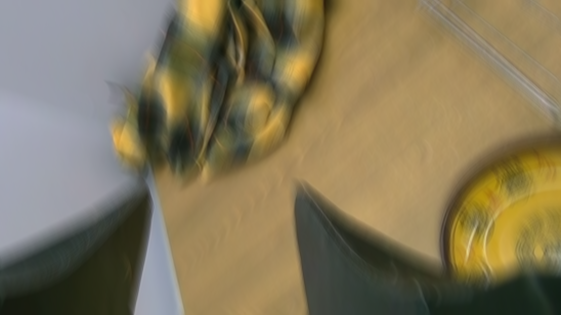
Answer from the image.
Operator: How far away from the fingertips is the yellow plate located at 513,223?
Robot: 24.9 cm
